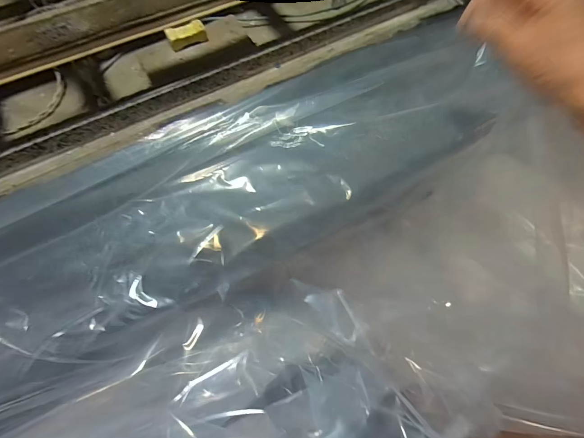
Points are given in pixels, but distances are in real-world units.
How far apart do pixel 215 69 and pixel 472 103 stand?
0.332 metres

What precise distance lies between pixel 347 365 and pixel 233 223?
219 millimetres

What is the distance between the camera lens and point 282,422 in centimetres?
33.2

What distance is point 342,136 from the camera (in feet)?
1.220

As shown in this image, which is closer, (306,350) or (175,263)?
(175,263)

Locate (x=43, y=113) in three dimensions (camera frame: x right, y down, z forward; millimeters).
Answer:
(-311, -133, 377)

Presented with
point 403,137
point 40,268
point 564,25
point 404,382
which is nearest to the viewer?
point 564,25

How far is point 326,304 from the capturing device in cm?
39.3

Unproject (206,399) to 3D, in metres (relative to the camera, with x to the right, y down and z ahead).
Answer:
(-0.090, 0.189, 0.315)

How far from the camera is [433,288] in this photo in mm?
563

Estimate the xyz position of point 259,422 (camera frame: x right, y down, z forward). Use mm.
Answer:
(-35, 220, 327)

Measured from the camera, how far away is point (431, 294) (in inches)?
22.08

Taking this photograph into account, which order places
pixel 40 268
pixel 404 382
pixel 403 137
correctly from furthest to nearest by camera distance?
pixel 403 137
pixel 404 382
pixel 40 268

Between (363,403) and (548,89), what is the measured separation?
335 millimetres

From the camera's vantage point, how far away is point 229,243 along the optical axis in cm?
32.3

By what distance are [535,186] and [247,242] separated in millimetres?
604

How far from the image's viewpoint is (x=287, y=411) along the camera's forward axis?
339 millimetres

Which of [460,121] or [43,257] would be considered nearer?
[43,257]

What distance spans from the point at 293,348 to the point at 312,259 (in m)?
0.113

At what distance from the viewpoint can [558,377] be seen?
0.409 m

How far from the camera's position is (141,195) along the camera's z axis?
1.103ft

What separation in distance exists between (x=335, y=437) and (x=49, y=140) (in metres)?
0.458

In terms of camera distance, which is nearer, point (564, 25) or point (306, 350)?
point (564, 25)
